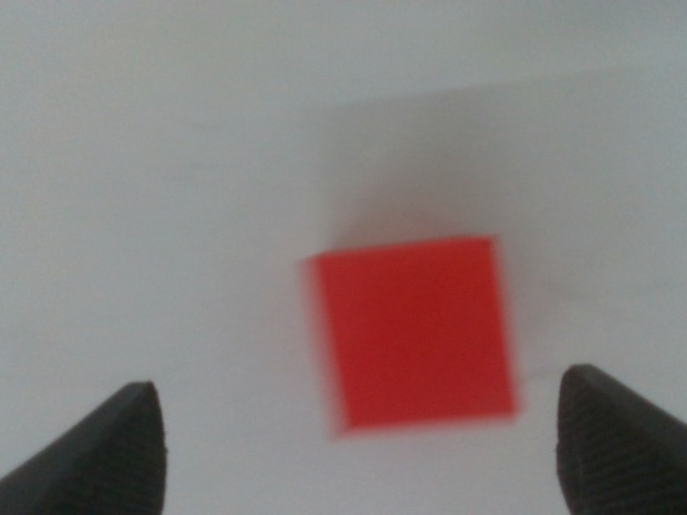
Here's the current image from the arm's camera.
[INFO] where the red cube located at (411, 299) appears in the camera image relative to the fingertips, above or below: Above.
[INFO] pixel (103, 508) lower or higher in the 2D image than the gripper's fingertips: Lower.
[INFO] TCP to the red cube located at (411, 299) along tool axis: 6.0 centimeters.
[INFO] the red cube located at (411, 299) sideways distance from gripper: Right: 1.2 centimeters.
